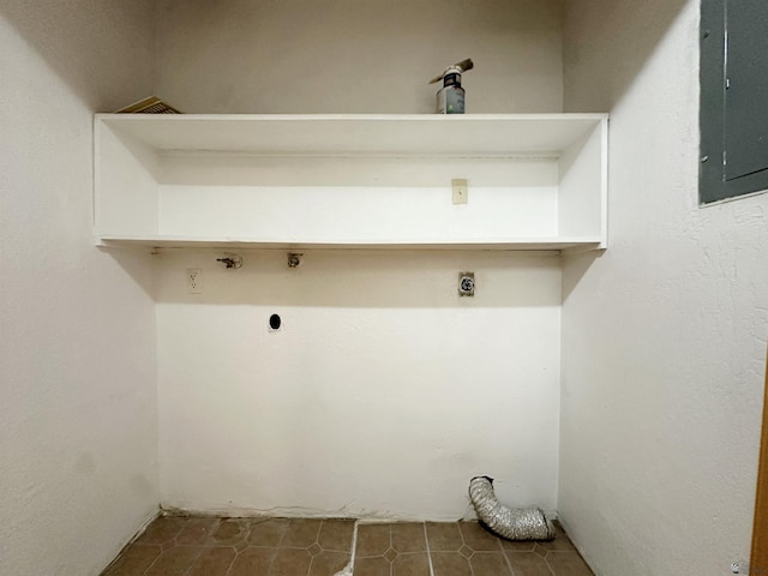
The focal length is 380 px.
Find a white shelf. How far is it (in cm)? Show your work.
Position in the image: (351, 183)
Opposite edges: (95, 183), (603, 183)
Size in the image = 603 - 95 = 508 px
Physical size ~ 171.0 cm
Depth = focal length * physical size / size in the image = 380 * 171.0 / 508 = 127.9 cm
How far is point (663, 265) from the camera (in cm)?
87.6
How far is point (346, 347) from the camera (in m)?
1.321
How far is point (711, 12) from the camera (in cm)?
76.4
